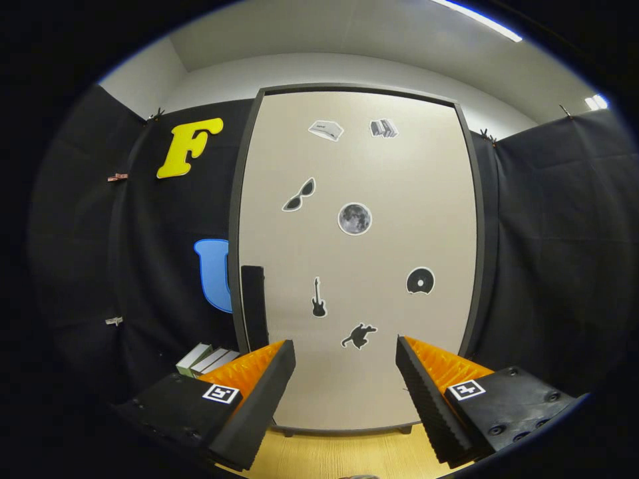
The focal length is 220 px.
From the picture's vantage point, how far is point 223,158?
1.994 feet

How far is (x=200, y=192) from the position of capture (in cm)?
60.1

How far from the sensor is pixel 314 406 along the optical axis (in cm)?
28.6

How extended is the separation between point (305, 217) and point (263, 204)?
6.4cm

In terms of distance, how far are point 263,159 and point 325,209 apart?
13.0 cm

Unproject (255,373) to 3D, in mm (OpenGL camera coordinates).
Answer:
(-39, -86, -98)

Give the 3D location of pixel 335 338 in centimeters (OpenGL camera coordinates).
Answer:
(2.0, -16.3, -28.5)

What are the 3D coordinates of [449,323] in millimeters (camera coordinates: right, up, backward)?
(202, -152, -275)

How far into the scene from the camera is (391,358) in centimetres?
27.9

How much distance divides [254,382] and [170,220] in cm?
70.0

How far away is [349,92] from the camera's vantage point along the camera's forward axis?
11.75 inches

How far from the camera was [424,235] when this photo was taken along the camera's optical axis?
0.928 ft

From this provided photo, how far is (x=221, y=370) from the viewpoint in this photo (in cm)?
9.3

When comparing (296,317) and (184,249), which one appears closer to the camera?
(296,317)

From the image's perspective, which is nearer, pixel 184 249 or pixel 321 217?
pixel 321 217

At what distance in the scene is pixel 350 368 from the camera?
28.2cm

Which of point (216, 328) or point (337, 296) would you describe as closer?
point (337, 296)

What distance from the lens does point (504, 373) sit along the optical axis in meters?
0.052

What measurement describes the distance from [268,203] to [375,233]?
0.154m

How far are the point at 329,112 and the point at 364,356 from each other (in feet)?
1.459

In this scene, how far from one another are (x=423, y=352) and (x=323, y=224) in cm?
21.8
